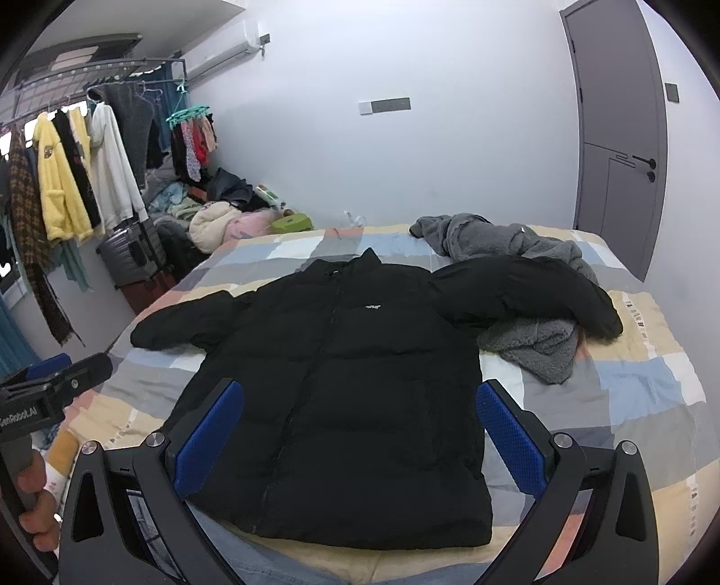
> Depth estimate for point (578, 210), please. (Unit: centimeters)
Close to 146 centimeters.
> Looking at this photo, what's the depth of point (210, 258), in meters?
1.15 meters, roughly.
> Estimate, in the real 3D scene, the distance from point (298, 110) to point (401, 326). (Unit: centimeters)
approx 181 centimeters
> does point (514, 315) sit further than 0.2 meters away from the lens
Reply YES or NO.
YES
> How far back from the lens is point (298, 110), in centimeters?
158 centimeters from the camera.
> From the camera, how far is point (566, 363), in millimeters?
The camera is 382 millimeters from point (566, 363).
